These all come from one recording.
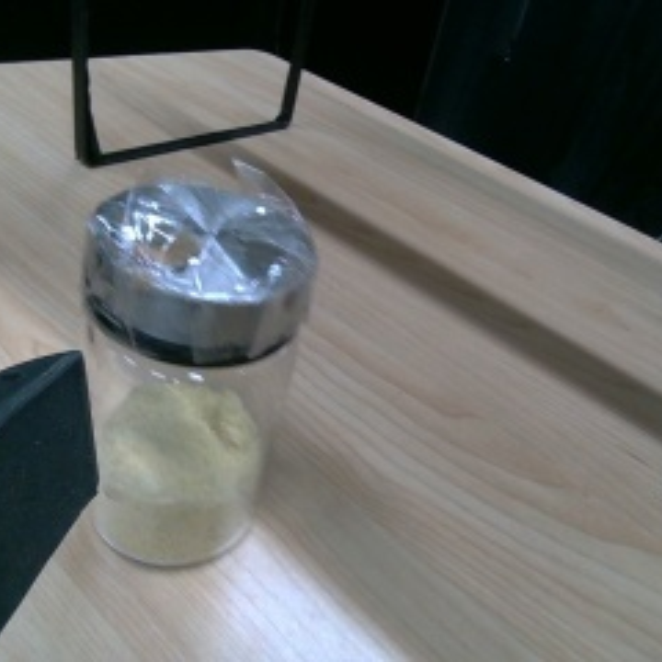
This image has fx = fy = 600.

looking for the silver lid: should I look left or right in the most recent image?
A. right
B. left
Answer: B. left
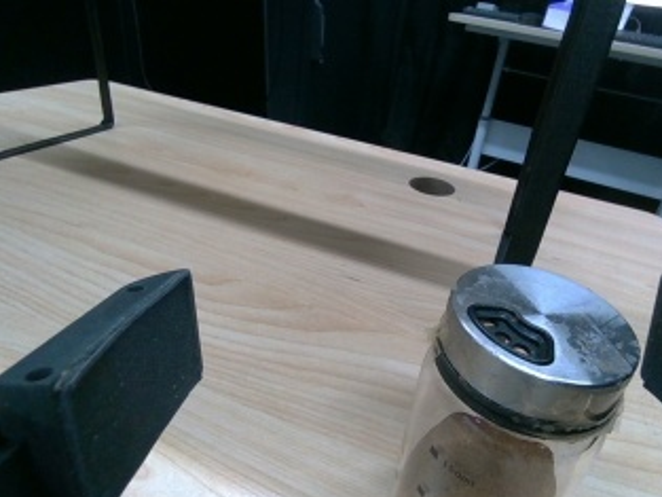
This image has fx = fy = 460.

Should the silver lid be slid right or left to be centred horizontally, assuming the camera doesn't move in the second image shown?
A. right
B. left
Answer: B. left
